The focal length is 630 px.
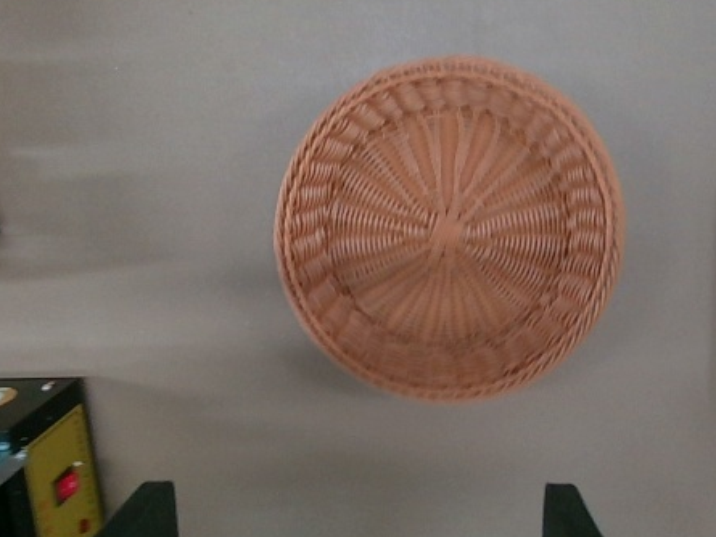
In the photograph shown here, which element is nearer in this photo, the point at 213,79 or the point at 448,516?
the point at 213,79

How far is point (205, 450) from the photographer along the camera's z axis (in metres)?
0.647

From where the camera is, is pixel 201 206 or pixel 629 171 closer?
pixel 629 171

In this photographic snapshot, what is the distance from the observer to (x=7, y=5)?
57.4 cm

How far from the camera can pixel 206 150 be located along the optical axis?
58.3cm

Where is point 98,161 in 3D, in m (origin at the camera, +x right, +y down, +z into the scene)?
(-0.235, -0.097, 0.594)

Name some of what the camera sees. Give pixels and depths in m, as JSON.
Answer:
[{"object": "wicker basket", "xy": [448, 224], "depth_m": 0.562}]

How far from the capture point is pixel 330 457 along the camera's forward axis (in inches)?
25.02

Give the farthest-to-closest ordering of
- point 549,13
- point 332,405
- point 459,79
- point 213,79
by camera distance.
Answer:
point 332,405 → point 213,79 → point 549,13 → point 459,79

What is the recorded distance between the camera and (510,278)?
0.566 metres

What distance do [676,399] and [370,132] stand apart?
0.394 metres

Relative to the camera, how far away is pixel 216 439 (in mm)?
643

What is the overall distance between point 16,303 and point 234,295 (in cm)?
21.3

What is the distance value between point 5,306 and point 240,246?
24.1 centimetres

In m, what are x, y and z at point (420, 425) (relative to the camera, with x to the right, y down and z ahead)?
(0.064, 0.158, 0.619)

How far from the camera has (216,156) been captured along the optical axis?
0.583m

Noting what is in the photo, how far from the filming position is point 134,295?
2.029 ft

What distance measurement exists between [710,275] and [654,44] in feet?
0.715
